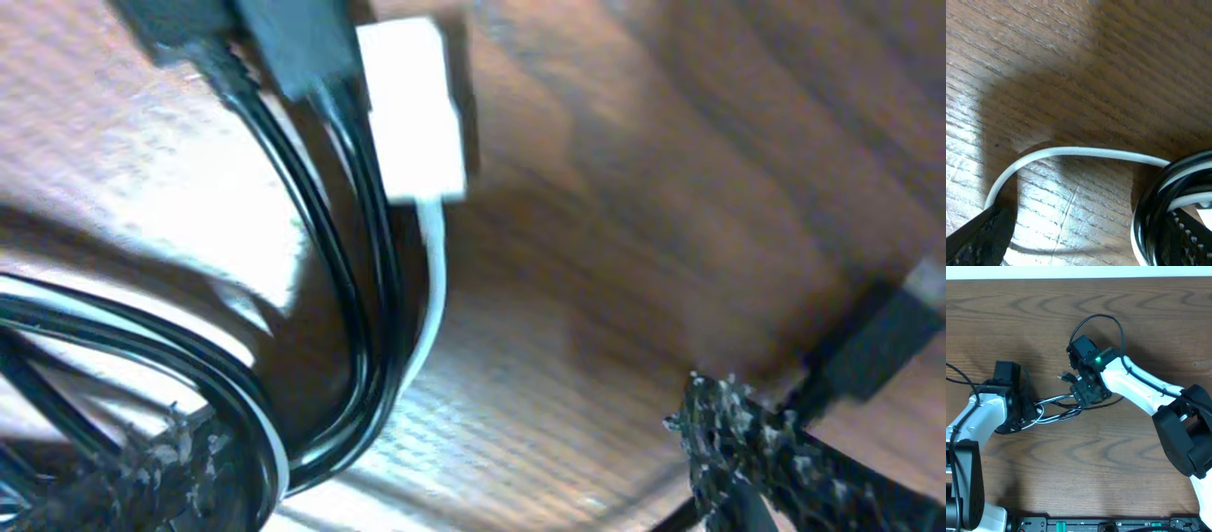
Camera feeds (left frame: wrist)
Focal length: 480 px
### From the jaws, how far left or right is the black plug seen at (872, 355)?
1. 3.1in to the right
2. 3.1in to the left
1.

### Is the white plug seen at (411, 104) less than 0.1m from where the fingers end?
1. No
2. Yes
2.

